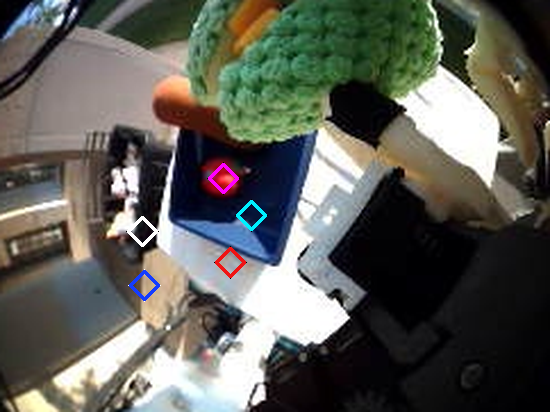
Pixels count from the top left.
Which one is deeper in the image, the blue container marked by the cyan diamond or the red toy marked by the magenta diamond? The blue container
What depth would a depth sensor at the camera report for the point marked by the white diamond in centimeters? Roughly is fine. 53 centimeters
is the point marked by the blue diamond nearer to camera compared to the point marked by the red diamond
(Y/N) N
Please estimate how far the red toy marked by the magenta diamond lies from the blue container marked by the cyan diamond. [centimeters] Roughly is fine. 10 centimeters
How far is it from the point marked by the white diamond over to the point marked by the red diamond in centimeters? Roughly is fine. 41 centimeters
